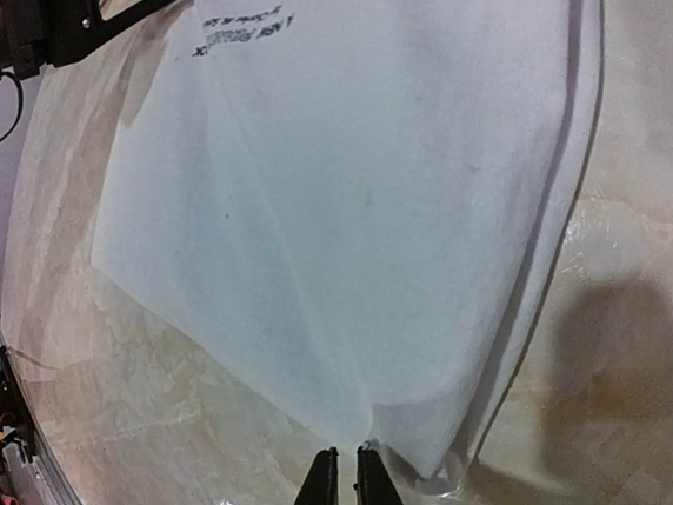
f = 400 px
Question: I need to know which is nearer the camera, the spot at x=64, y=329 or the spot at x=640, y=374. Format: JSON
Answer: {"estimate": "spot at x=640, y=374"}

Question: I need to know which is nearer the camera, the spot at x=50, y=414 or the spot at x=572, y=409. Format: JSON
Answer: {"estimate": "spot at x=572, y=409"}

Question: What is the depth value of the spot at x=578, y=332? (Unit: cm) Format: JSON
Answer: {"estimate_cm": 9}

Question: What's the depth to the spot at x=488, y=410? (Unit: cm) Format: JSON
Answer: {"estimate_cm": 10}

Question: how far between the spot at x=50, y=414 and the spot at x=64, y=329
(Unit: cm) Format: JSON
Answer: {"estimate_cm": 13}

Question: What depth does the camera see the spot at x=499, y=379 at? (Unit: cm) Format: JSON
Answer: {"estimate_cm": 10}

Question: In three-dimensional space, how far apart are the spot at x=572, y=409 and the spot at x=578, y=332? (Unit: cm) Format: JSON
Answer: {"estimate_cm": 2}

